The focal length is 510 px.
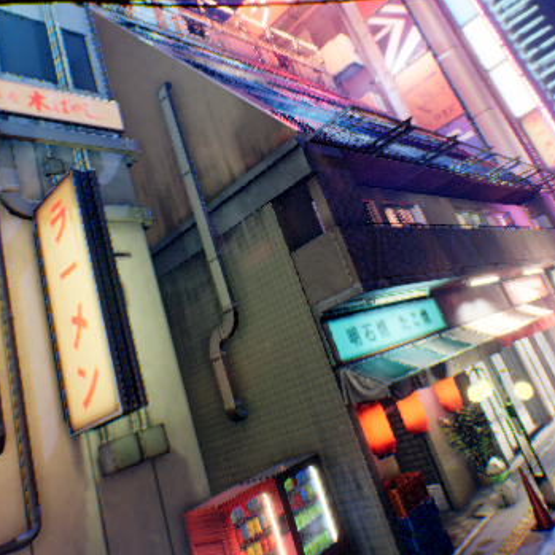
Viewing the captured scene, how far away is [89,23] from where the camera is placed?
1051 centimetres

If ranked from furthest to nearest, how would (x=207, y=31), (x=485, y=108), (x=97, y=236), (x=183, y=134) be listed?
1. (x=485, y=108)
2. (x=207, y=31)
3. (x=183, y=134)
4. (x=97, y=236)

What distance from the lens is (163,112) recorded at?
12.0 m

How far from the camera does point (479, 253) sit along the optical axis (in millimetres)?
13207

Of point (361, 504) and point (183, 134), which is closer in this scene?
point (361, 504)

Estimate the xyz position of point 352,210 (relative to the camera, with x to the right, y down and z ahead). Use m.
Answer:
(1.45, -1.36, 9.80)

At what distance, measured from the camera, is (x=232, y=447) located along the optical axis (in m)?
11.0

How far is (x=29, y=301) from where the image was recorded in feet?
25.4

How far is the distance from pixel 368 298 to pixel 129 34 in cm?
951

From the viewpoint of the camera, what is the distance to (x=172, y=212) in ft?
39.2

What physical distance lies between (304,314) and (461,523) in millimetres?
4878

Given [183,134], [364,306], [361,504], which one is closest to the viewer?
[361,504]

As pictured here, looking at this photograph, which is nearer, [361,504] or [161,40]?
[361,504]

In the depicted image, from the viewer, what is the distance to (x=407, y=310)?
11.5m

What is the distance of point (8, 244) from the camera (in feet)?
25.6

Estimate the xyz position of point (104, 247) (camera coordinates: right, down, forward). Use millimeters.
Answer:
(-2396, -471, 7047)

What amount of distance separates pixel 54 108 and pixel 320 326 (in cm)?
624

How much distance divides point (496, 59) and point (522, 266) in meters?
18.7

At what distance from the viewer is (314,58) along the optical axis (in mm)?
31288

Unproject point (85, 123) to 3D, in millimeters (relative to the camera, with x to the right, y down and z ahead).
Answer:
(-3652, -2960, 9239)

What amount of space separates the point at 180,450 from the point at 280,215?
4405 mm

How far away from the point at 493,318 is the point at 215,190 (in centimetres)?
866

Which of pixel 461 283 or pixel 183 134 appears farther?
pixel 461 283
